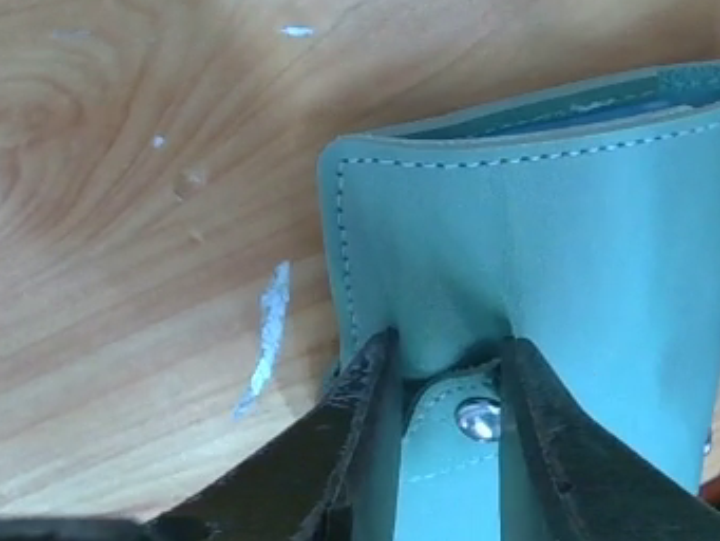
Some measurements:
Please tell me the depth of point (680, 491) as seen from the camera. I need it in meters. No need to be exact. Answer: It's 0.09 m away.
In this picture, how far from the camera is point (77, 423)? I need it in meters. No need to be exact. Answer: About 0.16 m.
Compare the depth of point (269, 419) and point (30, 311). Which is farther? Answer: My answer is point (269, 419).
